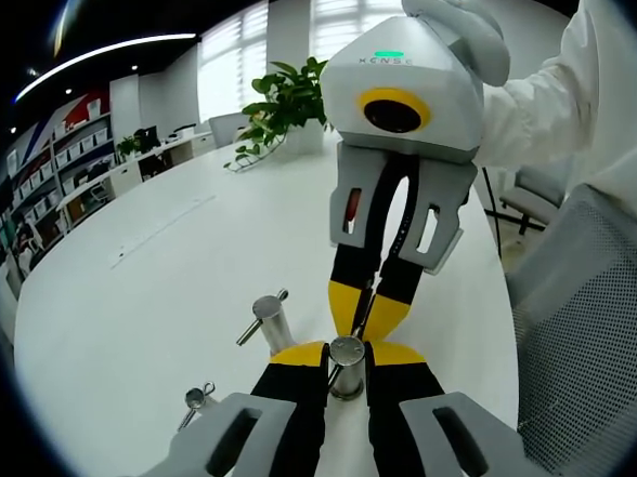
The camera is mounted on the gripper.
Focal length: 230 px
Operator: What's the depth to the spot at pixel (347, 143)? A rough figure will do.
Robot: The camera is 13cm from the spot at pixel (347, 143).
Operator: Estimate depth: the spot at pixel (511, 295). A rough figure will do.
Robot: Depth: 21cm.
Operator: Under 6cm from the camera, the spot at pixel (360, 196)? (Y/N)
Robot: N
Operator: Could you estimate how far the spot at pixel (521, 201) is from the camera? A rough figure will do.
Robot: The camera is 114cm from the spot at pixel (521, 201).
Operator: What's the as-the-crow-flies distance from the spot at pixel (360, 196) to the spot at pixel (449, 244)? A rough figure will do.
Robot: They're about 6cm apart.
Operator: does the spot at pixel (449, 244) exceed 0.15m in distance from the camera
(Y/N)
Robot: N
